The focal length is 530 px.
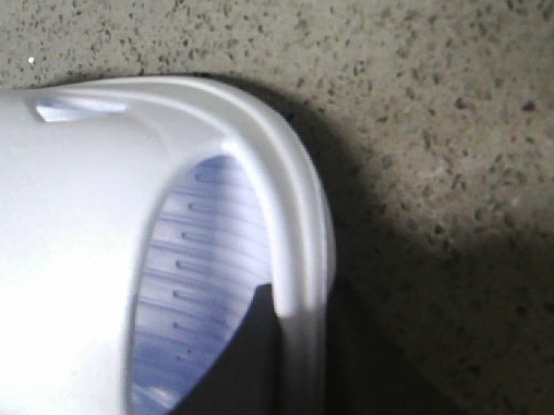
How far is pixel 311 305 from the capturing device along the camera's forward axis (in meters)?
0.096

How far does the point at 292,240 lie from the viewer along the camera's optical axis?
10.1 cm

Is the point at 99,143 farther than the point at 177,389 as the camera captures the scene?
Yes

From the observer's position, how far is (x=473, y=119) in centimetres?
11.4

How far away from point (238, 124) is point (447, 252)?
5.5 centimetres

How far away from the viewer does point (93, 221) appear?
117 millimetres

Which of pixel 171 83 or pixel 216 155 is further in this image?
pixel 171 83

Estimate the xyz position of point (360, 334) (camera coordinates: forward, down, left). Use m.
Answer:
(0.091, 0.021, -0.014)

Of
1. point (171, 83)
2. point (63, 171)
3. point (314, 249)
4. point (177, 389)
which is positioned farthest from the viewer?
point (171, 83)

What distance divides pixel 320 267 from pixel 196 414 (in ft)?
0.120

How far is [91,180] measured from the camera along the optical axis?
12.0 centimetres

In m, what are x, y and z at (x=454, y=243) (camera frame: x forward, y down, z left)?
(0.118, 0.008, -0.039)

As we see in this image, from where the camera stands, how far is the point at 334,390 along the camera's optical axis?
0.087 m

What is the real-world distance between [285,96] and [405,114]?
0.035m

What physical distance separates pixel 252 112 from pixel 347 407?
0.069m

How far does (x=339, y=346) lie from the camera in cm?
8.9

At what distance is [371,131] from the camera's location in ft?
0.421
